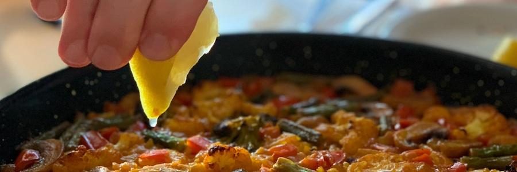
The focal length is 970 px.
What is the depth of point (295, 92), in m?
0.679
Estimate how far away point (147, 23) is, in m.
0.454
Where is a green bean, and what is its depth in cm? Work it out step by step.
Pixel: (114, 121)
Endpoints: (92, 124), (135, 119)
Size in the image = √((135 − 92)² + (124 − 119)²) = 43 px
True size ≈ 2.7 cm
Depth = focal length × true size / size in the image = 970 × 2.7 / 43 = 60.9 cm
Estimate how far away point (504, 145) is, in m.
0.577
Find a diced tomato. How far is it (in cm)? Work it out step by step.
Pixel: (155, 156)
Endpoints: (138, 157), (170, 156)
Size in the image = √((170 − 138)² + (157 − 156)²) = 32 px
True size ≈ 1.8 cm
Depth = focal length × true size / size in the image = 970 × 1.8 / 32 = 54.6 cm
